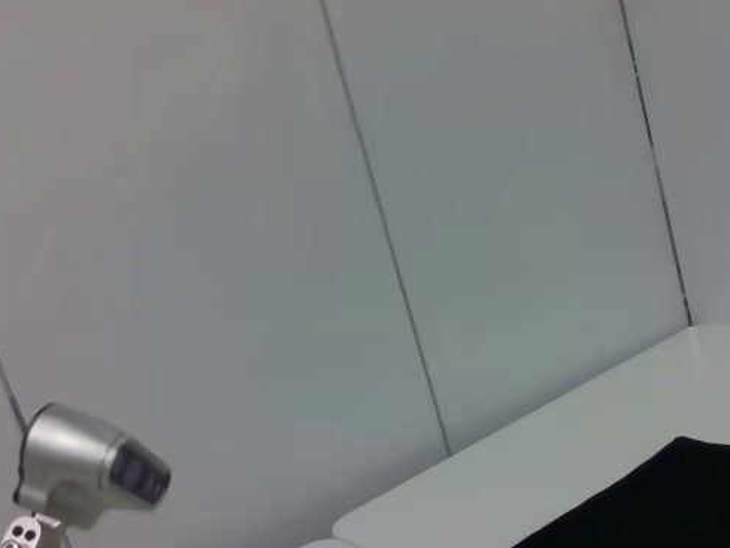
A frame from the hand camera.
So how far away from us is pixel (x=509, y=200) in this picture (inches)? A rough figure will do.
39 in
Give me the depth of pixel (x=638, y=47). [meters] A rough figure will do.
1.03 m
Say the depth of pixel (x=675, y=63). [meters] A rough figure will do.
1.01 m
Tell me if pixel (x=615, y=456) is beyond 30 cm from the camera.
Yes
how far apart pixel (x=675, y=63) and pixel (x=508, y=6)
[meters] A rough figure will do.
0.20 m
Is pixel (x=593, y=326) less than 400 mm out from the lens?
No
